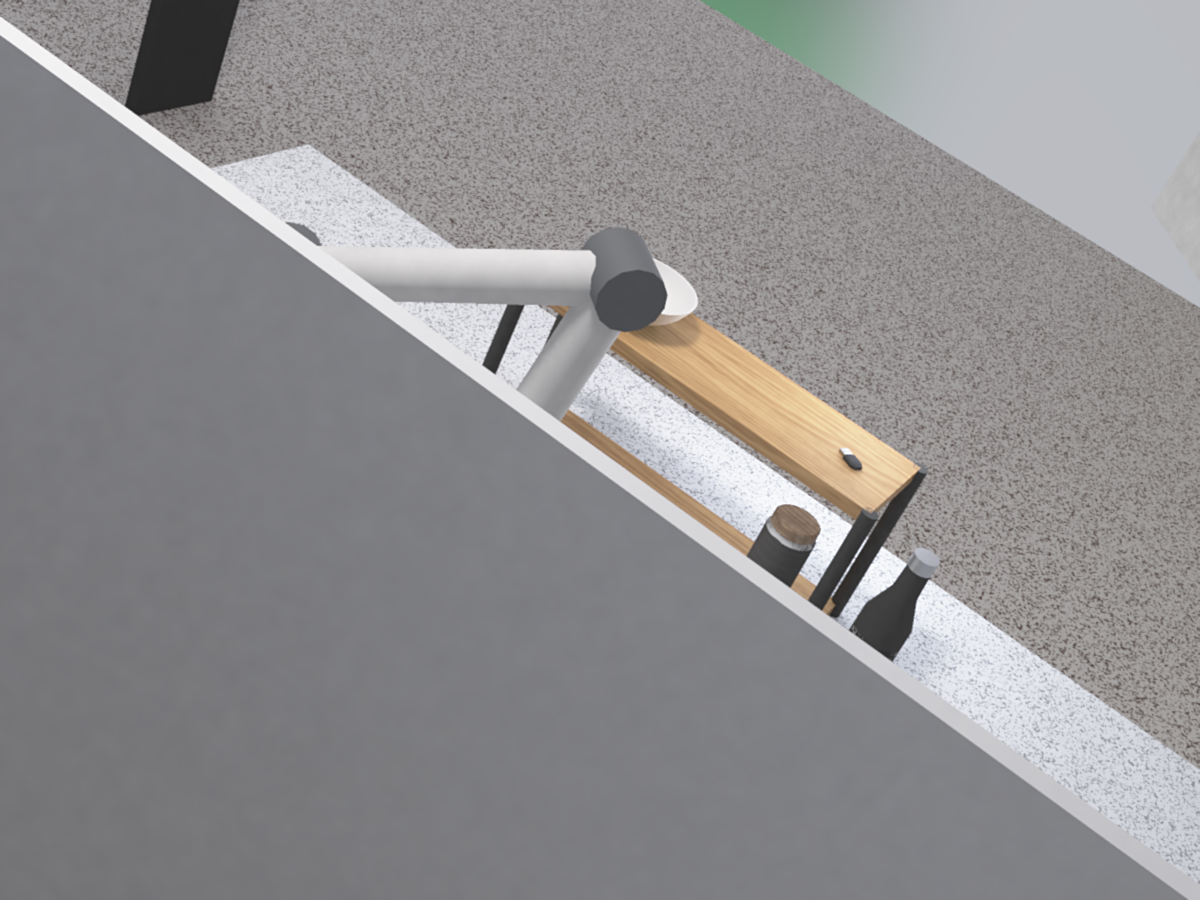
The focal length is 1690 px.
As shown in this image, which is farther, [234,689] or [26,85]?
[234,689]

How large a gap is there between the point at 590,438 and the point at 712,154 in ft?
10.65

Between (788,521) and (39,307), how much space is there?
3.003ft

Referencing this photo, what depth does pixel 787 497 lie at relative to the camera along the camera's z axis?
2.27m

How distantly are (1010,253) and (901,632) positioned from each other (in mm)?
3944

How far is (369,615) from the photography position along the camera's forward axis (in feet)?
4.12

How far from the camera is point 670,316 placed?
195.6 cm

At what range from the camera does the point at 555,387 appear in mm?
1843

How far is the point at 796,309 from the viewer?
15.119 ft

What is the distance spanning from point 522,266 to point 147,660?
61.5 centimetres

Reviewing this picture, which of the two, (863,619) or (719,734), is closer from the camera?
(719,734)

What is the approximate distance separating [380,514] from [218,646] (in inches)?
9.03

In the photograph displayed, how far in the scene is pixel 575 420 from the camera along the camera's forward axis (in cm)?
219.1

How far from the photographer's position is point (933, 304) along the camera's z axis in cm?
499.2

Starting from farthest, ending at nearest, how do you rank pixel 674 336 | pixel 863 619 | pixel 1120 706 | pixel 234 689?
1. pixel 1120 706
2. pixel 674 336
3. pixel 863 619
4. pixel 234 689

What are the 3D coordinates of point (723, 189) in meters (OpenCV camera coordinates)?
(0.372, -0.784, 5.079)

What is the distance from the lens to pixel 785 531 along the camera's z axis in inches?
76.03

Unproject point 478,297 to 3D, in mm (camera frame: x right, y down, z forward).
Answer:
(-131, -164, 1817)

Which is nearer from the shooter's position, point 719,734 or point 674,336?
point 719,734

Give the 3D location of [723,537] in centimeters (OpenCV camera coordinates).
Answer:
(15.4, 10.9, 210.5)

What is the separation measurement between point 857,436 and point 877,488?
9.9 centimetres

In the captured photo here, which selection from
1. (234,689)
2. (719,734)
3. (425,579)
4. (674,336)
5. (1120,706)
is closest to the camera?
(719,734)

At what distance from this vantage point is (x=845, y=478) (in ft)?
6.20
